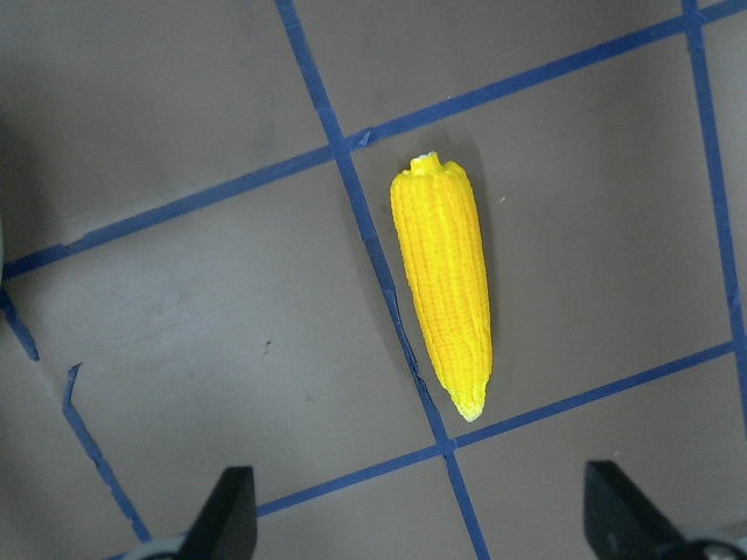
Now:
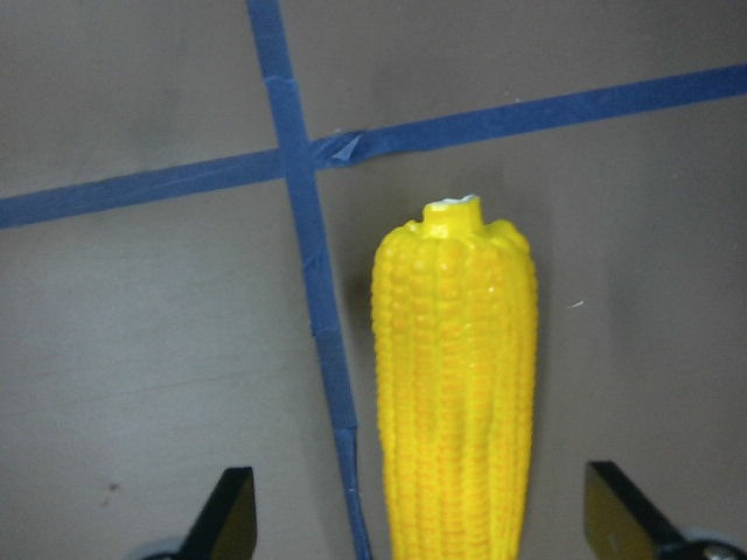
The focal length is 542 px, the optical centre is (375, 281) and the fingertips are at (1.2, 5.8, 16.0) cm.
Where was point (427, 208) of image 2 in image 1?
[412, 161]
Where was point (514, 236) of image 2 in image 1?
[456, 168]
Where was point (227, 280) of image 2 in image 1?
[313, 218]
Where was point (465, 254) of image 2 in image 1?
[433, 181]
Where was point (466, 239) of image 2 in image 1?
[433, 173]
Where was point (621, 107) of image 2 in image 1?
[504, 92]
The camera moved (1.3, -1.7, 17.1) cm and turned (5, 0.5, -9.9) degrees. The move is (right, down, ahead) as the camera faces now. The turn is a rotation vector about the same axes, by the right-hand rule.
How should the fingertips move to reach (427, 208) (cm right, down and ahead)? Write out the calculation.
Match in image 1: (412, 161)
Lens distortion: small
With the camera's turn undone = (412, 161) rotated by (-5, -0.5, 9.9) degrees = (422, 217)
Disparity in y = 217 - 208 = 9 px, too small to triangulate
Depth: about 16.3 cm
Right of the camera = (x - centre x) * depth / focal length = (427 - 375) * 16.3 / 542 = 1.6 cm
Down from the camera = (y - centre y) * depth / focal length = (208 - 281) * 16.3 / 542 = -2.2 cm
Offset = (right, down, depth) - fingertips = (1.6, -2.2, 16.3) - (1.2, 5.8, 16.0) = (0.4, -8.0, 0.3) cm
Between the fingers? no
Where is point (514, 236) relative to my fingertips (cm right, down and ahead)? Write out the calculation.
Match in image 1: (456, 168)
Lens distortion: small
With the camera's turn undone = (456, 168) rotated by (-5, -0.5, 9.9) degrees = (464, 231)
Disparity in x = 464 - 514 = -50 px
Pixels from centre = 464 - 375 = 89 px
Depth = (focal length * move right - pixels from centre * move ahead) / disparity = (542 * 1.3 - 89 * 17.1) / (-50) = (704.6 - 1521.9) / (-50) = -817.3 / (-50) = 16.3 cm
Right of the camera = (x - centre x) * depth / focal length = (514 - 375) * 16.3 / 542 = 4.2 cm
Down from the camera = (y - centre y) * depth / focal length = (236 - 281) * 16.3 / 542 = -1.4 cm
Offset = (right, down, depth) - fingertips = (4.2, -1.4, 16.3) - (1.2, 5.8, 16.0) = (3.0, -7.2, 0.3) cm
Between the fingers? no
